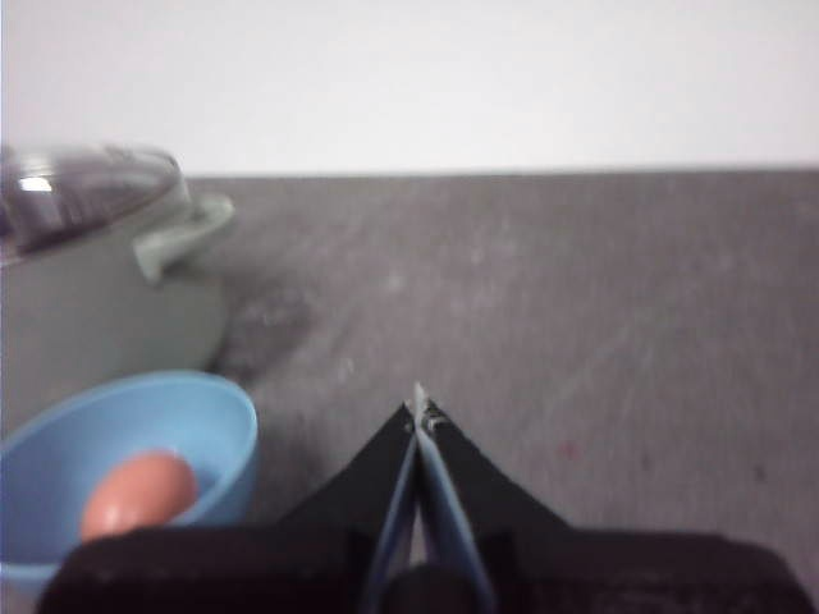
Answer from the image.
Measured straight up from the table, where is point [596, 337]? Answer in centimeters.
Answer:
approx. 0.0 cm
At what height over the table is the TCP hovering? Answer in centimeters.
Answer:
approx. 14.0 cm
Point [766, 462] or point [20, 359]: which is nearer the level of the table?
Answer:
point [766, 462]
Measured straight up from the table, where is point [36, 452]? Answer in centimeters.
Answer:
approx. 4.8 cm
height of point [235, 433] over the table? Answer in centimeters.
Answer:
approx. 4.1 cm
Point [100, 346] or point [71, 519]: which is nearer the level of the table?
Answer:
point [71, 519]
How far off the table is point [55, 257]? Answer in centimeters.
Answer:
approx. 12.8 cm
